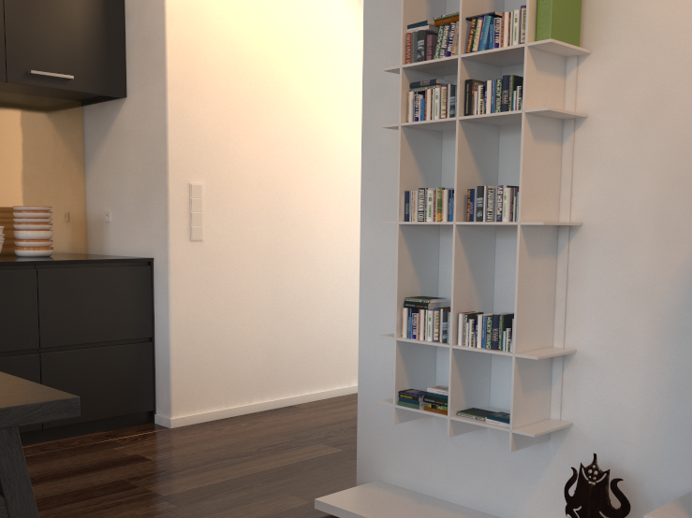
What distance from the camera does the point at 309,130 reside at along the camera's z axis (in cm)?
490

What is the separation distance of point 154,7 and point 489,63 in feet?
7.06

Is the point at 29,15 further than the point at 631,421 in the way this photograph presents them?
Yes

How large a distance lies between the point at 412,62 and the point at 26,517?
185 cm

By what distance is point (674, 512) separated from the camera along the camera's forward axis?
2136mm

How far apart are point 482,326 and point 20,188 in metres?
2.97

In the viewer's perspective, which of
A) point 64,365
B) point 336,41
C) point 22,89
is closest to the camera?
point 64,365

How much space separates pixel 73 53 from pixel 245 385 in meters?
1.96

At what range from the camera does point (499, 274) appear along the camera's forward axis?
2829 millimetres

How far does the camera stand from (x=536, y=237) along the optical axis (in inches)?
101

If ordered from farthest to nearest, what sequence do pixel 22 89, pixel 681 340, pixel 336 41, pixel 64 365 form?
pixel 336 41 > pixel 22 89 > pixel 64 365 > pixel 681 340

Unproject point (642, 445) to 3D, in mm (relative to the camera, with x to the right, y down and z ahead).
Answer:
(890, 561, 2479)

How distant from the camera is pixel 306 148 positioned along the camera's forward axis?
4.89 m

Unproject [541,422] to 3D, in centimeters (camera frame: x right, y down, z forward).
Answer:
(63, 52, 264)

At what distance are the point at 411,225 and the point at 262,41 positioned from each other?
2151 millimetres

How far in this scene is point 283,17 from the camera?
473cm

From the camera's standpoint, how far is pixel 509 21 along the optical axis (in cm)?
256

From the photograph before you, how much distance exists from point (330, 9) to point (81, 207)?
1.85 metres

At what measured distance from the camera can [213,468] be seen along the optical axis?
3540 millimetres

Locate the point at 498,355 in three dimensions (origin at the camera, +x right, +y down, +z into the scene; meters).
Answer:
(0.52, 0.33, 2.84)

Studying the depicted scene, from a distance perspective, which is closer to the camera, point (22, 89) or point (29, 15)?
point (29, 15)

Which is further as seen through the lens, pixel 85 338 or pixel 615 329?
pixel 85 338

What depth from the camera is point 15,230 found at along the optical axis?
4.30m
